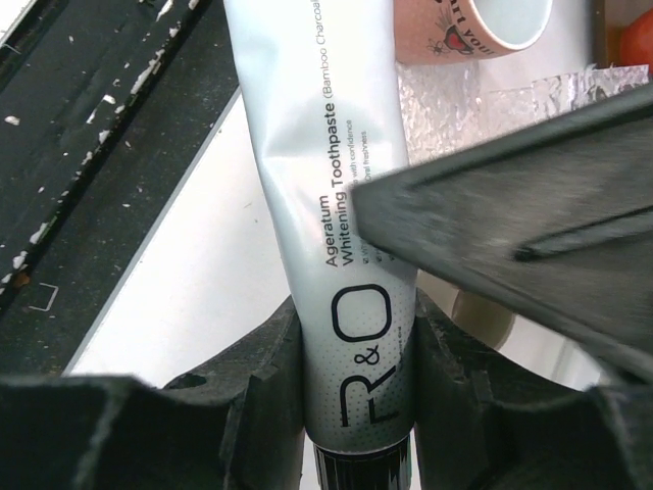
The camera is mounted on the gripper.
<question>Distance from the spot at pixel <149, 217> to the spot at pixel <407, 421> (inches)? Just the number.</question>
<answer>6.8</answer>
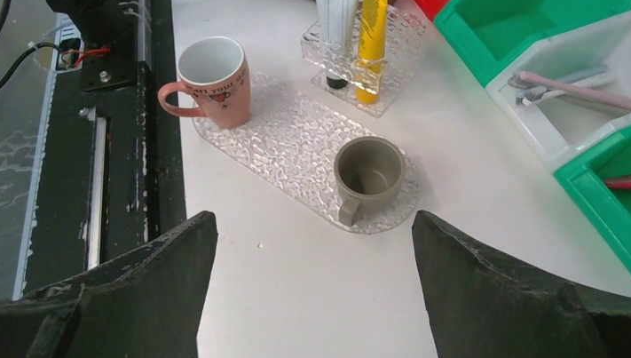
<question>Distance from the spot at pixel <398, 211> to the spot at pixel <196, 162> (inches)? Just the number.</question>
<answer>9.0</answer>
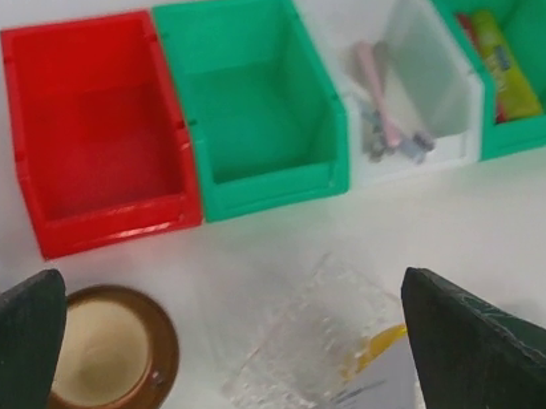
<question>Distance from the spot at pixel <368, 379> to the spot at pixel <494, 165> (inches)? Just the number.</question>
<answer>12.0</answer>
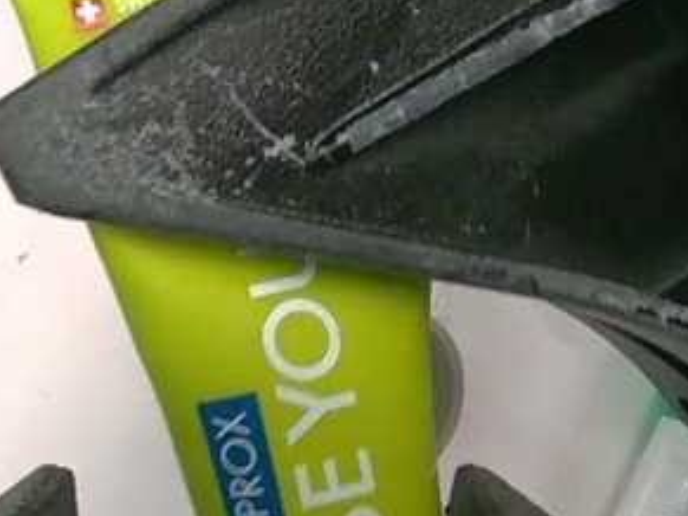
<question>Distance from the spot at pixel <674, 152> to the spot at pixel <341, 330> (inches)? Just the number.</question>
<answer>1.7</answer>
